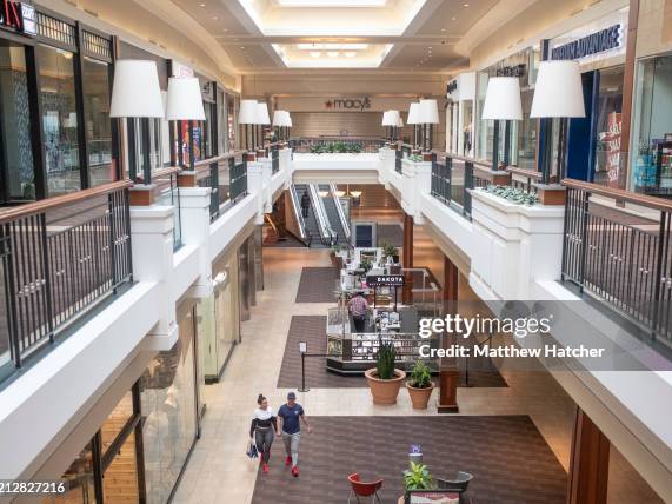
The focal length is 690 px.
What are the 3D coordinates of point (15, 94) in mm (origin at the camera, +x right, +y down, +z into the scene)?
(-4909, -2409, 10670)

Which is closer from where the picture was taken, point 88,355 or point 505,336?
point 88,355

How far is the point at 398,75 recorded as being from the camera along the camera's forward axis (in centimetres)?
3326

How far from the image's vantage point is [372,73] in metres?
32.2

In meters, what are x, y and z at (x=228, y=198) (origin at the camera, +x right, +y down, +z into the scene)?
(-1.65, -0.83, 10.72)

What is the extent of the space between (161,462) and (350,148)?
18352 millimetres

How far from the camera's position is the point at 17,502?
3412mm

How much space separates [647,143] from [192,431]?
8.63 meters

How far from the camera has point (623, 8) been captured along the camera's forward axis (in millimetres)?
11698

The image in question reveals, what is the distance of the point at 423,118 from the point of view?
14279mm

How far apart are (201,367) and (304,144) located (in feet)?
54.0

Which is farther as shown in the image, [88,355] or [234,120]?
[234,120]

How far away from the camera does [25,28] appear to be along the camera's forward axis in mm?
9980

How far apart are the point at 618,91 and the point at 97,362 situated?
422 inches

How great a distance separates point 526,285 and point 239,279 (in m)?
12.1

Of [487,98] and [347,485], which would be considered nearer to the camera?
[487,98]

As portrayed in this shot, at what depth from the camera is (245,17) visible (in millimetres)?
17858

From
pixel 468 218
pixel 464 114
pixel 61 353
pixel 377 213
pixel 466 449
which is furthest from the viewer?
pixel 377 213

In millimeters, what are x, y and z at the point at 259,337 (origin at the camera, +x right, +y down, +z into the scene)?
(-1912, 2133, 17355)

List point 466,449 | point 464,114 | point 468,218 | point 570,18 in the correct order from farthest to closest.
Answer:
point 464,114
point 570,18
point 466,449
point 468,218

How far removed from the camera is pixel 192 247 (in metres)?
7.31

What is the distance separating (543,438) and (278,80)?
2615 cm

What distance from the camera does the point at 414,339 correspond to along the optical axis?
1465cm
